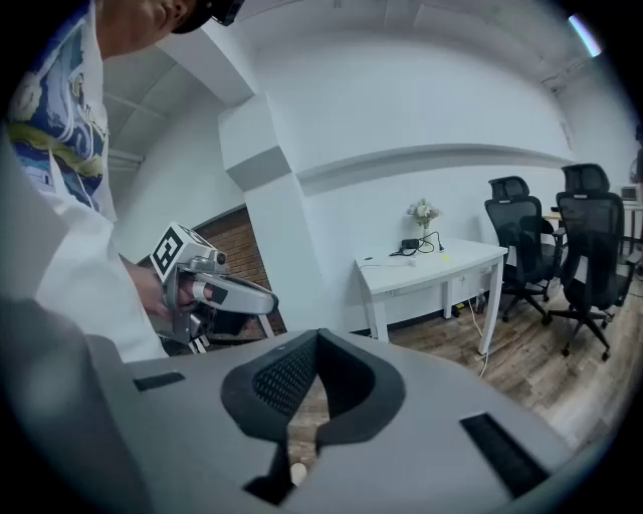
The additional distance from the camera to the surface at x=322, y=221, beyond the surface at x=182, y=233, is 1016 millimeters.
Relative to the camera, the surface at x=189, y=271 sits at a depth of 154 millimeters.
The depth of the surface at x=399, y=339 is 1165 millimeters.
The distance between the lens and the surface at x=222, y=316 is 187 millimeters.
